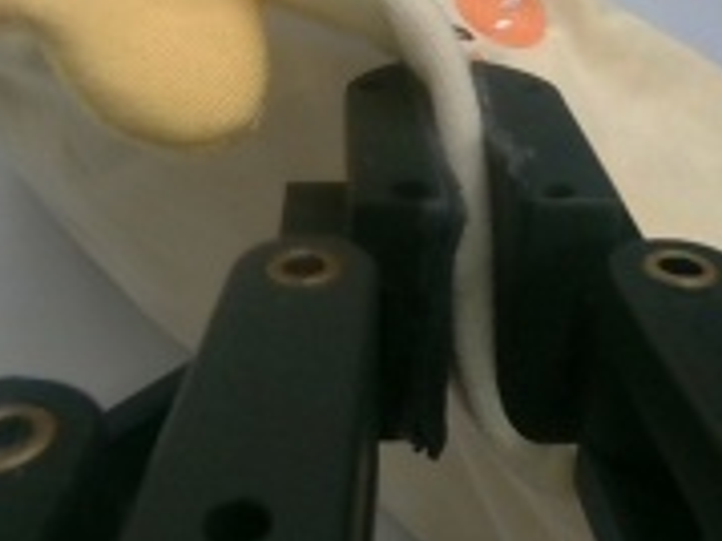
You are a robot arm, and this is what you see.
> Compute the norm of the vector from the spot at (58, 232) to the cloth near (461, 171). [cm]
around 13.7 centimeters
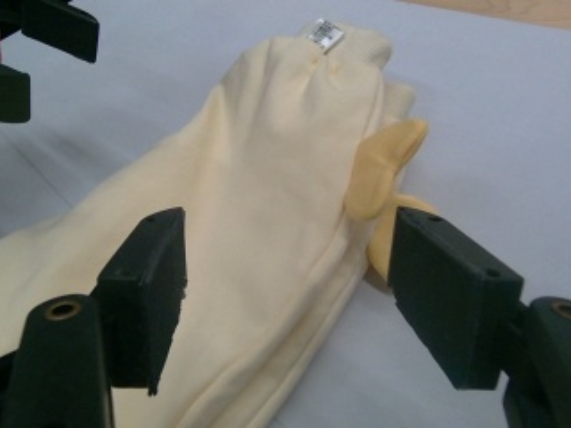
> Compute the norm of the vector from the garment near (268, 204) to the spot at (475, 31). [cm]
around 21.9 centimeters
